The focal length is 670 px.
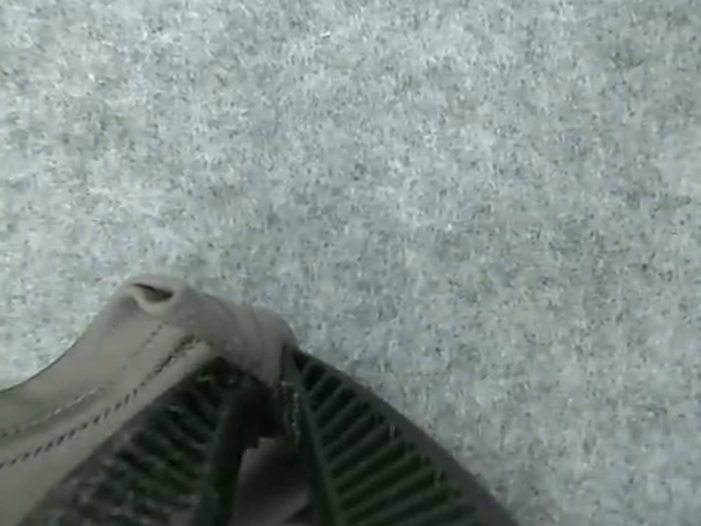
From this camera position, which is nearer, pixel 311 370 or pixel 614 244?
pixel 311 370

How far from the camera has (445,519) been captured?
0.300ft

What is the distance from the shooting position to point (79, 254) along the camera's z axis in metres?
0.15

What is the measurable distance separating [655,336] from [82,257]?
13.9cm

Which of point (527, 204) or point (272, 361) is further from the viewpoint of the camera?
point (527, 204)

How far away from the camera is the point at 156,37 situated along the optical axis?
161 millimetres

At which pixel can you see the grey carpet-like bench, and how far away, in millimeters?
[522, 123], 168 millimeters

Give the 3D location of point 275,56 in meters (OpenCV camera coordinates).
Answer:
(-0.018, -0.050, 0.163)

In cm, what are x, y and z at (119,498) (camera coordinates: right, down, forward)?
(-3.2, 3.2, 9.0)

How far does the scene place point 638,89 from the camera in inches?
6.76

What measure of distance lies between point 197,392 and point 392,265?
0.206ft

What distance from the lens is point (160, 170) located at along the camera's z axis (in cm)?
15.8

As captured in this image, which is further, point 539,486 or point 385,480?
point 539,486

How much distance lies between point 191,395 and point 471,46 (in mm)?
109

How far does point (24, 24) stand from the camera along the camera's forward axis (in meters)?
0.16

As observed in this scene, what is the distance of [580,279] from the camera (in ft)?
0.55

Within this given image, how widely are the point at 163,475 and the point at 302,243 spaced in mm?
74

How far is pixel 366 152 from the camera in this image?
0.536 ft
